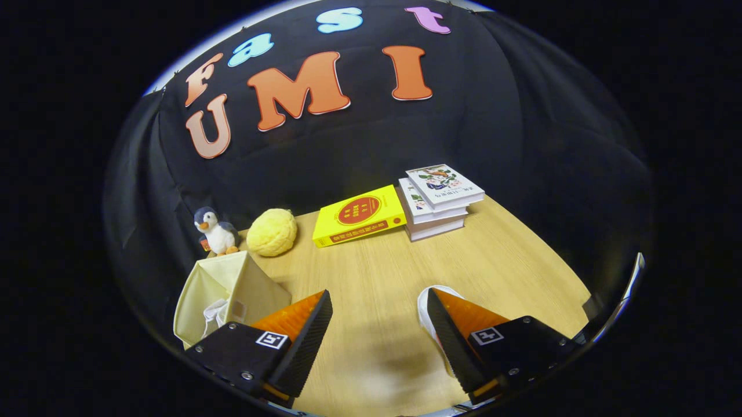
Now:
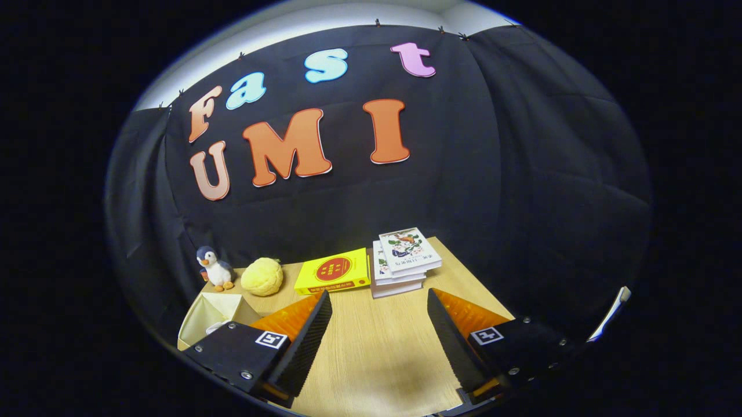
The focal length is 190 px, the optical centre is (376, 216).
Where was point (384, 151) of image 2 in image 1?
[406, 89]
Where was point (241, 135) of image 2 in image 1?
[245, 84]
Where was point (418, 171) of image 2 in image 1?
[441, 111]
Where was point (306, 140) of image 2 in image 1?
[321, 79]
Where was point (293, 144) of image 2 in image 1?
[305, 83]
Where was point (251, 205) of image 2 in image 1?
[257, 154]
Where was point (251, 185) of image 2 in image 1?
[256, 131]
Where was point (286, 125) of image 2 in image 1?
[298, 68]
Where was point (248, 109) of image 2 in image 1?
[254, 62]
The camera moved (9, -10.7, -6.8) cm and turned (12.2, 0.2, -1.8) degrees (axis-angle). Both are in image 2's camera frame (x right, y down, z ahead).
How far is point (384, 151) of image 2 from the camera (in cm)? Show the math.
In image 1: (406, 89)
Lens distortion: too large to triangulate
Estimated depth ≈ 70.3 cm
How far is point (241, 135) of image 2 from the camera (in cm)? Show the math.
In image 1: (245, 84)
Lens distortion: too large to triangulate
Estimated depth ≈ 59.3 cm
